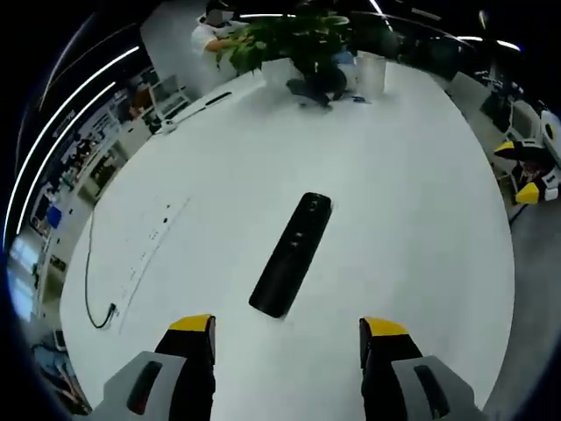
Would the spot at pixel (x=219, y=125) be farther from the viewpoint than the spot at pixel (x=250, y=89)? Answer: Nope.
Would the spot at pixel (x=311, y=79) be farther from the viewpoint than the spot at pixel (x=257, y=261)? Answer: Yep.
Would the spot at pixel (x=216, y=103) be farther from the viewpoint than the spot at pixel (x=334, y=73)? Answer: Yep.
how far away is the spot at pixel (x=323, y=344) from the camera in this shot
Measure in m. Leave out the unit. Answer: 0.157
